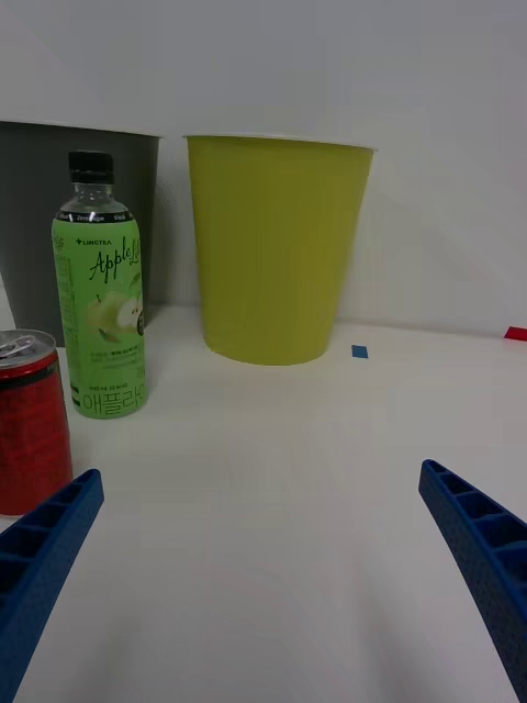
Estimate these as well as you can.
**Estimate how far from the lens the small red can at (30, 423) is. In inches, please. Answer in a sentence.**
The camera sees the small red can at (30, 423) at a depth of 9.3 inches.

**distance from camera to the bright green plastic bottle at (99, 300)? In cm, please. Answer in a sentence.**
The estimated depth of the bright green plastic bottle at (99, 300) from the camera is 31.9 centimeters.

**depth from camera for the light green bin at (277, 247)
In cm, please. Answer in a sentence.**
Seen from the camera, the light green bin at (277, 247) lies at a depth of 42.3 centimeters.

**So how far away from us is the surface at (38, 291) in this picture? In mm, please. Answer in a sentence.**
The range from the camera to the surface at (38, 291) is 452 millimeters.

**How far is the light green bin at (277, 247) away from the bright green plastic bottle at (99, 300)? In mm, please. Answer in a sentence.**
distance from the light green bin at (277, 247) to the bright green plastic bottle at (99, 300) is roughly 183 millimeters

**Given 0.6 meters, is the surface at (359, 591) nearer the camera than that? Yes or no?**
Yes

